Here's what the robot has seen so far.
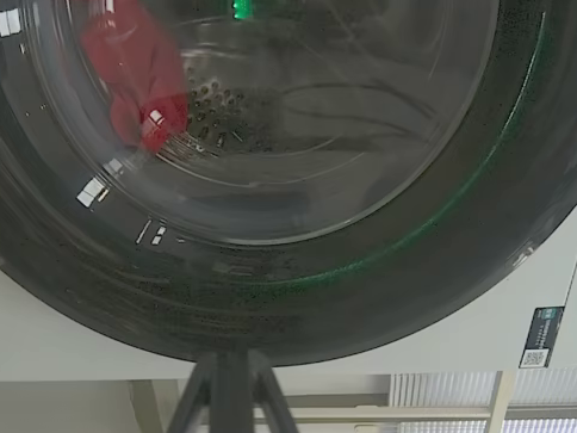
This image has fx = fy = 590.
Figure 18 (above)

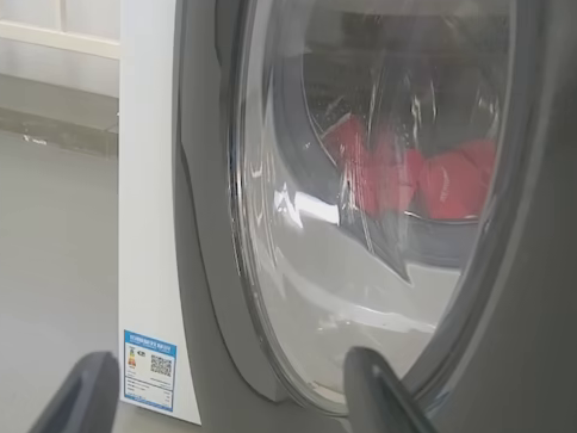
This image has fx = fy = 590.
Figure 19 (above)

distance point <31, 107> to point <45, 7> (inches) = 8.6
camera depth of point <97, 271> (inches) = 38.3
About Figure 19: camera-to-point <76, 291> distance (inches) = 36.2
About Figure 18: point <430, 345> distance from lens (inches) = 19.6
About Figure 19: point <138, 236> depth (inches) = 23.3
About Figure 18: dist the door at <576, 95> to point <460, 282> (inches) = 5.5
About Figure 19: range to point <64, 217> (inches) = 43.6
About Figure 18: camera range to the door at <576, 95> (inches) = 14.7
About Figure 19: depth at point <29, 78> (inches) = 55.2
